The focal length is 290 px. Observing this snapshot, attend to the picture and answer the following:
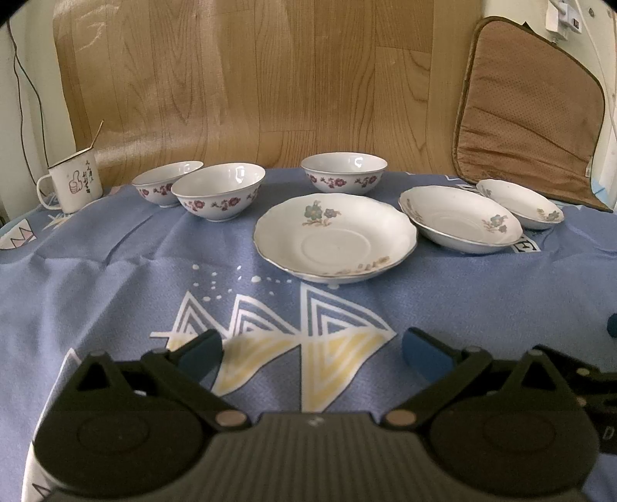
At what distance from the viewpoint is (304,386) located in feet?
0.403

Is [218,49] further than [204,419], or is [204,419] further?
[218,49]

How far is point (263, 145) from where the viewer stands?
41.2 cm

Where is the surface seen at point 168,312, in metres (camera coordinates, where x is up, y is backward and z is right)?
(-0.031, -0.160, -0.094)

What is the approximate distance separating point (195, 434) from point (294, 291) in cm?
12.8

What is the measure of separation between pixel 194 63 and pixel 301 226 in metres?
0.352

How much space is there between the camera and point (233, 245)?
8.51 inches

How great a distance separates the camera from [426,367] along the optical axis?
108 mm

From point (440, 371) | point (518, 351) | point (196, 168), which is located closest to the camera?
point (440, 371)

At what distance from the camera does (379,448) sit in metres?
0.048

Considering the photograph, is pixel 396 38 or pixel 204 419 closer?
pixel 204 419

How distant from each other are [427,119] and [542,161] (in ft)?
0.796

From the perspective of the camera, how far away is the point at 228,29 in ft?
1.002

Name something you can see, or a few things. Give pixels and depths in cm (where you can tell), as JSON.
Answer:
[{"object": "white enamel mug", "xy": [73, 185]}, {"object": "brown cushion", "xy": [528, 112], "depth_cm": 33.6}, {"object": "wood-grain panel", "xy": [251, 77], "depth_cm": 35.6}]

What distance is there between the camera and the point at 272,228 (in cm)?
21.0

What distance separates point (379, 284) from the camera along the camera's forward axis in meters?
0.178

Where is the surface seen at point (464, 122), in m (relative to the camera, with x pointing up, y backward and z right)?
(0.224, -0.371, 0.234)

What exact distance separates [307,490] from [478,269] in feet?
0.645
